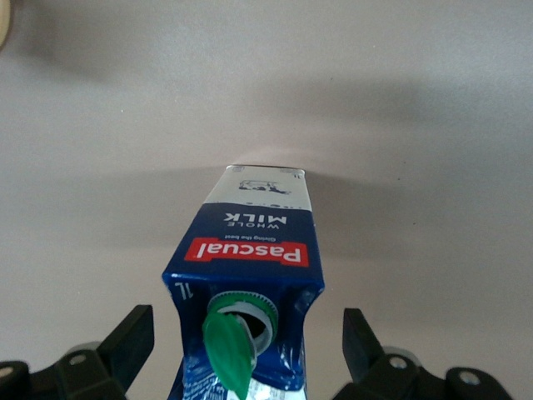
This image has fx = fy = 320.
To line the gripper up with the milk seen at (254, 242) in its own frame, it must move 1.7 inches up.
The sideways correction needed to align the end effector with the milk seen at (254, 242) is 0.1 inches right.
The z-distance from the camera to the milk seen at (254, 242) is 6.5 inches.
